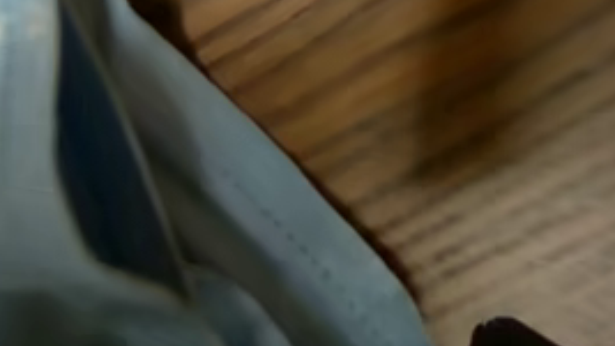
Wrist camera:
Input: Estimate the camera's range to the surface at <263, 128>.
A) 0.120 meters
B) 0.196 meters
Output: A
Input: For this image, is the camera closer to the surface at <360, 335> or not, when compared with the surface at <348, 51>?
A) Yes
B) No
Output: B
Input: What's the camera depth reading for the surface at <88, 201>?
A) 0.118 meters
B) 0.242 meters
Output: A
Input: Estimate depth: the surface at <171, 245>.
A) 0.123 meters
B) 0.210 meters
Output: A
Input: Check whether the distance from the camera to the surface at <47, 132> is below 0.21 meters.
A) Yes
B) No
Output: A
